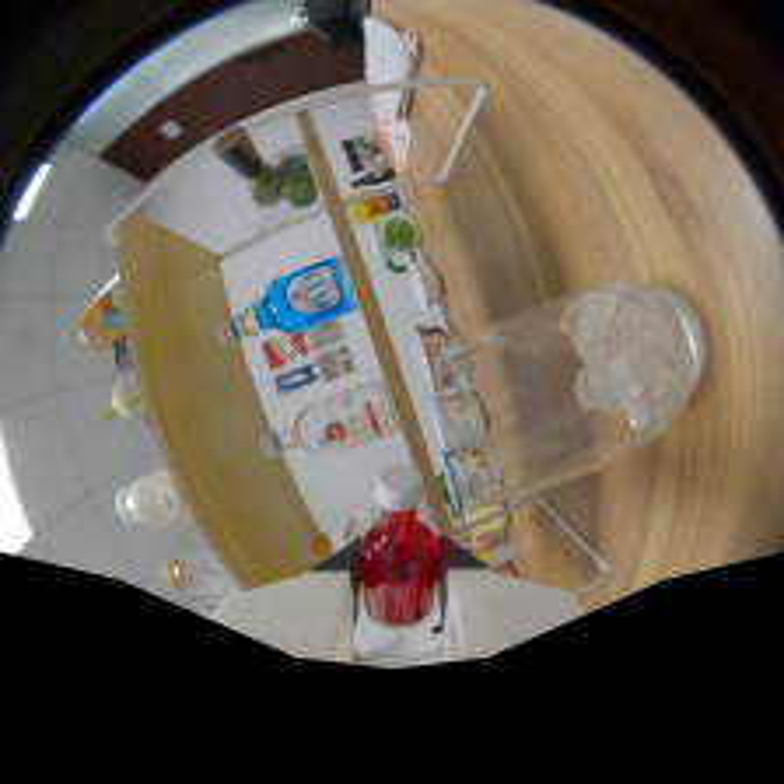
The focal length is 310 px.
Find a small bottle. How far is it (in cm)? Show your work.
Pixel: (362, 414)
Opposite edges: (318, 403), (334, 450)
Span in pixels = √((334 − 318)² + (450 − 403)²) = 50 px
Physical span ≈ 3.1 cm
Depth = focal length × physical span / span in pixels = 310 × 3.1 / 50 = 19.2 cm
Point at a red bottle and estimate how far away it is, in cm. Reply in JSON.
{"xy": [397, 568], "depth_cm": 9.2}
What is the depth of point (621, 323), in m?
0.08
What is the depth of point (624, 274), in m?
0.13
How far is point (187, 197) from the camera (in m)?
1.71
